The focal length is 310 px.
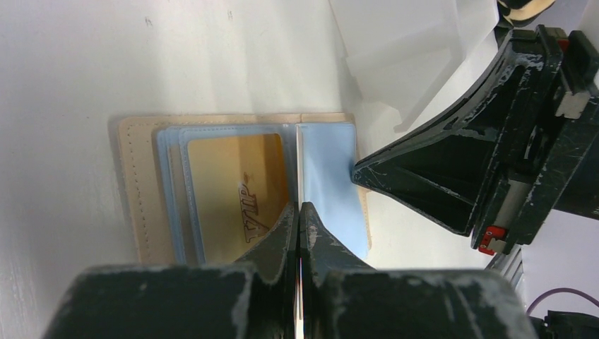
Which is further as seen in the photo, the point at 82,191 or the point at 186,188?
the point at 186,188

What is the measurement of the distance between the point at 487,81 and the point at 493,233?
0.248 ft

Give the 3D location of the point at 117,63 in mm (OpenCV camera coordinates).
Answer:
(-72, -41, 117)

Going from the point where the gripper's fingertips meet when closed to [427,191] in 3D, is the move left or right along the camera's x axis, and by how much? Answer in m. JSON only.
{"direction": "right", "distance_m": 0.076}

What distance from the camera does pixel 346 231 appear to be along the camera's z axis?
0.208m

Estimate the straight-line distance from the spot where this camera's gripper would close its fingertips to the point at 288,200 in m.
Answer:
0.024

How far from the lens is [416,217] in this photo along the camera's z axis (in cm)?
30.4

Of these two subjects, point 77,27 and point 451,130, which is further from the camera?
point 451,130

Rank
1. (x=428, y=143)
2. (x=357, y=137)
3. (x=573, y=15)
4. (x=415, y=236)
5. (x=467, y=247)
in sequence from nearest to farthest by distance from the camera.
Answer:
(x=428, y=143) < (x=357, y=137) < (x=415, y=236) < (x=467, y=247) < (x=573, y=15)

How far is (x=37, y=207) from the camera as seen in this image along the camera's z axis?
3.88 inches

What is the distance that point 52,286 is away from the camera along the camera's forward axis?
100 millimetres

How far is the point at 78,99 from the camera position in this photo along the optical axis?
0.353 ft

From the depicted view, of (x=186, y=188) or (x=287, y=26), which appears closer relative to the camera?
(x=186, y=188)

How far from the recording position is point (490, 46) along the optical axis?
1.801ft

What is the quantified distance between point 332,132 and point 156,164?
11.3 centimetres

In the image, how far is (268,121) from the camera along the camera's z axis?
17.0 cm

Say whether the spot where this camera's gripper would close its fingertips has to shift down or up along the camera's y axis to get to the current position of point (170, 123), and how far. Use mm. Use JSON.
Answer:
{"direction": "up", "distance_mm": 39}

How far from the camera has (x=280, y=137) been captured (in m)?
0.171

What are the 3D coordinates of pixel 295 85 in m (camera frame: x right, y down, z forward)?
(-0.005, -0.052, 0.188)

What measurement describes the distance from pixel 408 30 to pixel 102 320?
204mm

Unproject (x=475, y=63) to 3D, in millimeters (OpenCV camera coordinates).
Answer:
(271, -168, 478)

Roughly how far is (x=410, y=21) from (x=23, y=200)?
20.3 cm

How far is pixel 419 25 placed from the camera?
18.0 cm

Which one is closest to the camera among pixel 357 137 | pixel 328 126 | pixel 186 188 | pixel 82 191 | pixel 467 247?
pixel 82 191

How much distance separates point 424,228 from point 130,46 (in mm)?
298

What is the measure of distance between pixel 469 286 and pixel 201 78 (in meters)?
0.140

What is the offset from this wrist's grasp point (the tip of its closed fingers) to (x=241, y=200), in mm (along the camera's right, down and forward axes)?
(-29, -4, 1)
